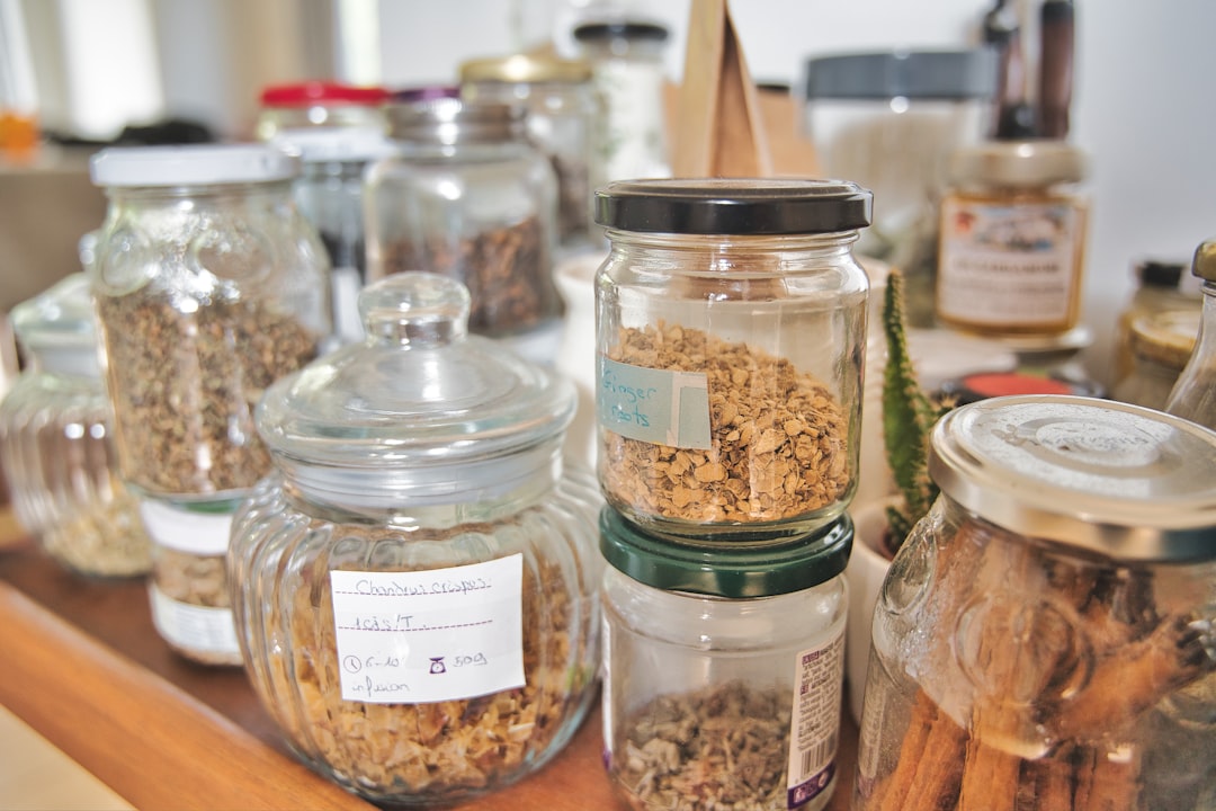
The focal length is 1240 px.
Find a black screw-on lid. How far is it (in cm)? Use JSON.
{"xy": [734, 204], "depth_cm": 32.0}
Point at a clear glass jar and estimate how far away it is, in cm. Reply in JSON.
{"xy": [730, 354], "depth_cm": 34.2}
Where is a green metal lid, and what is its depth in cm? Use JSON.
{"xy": [726, 561], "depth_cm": 35.2}
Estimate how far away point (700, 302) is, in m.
0.35
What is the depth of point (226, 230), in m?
0.46
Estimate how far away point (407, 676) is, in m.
0.38
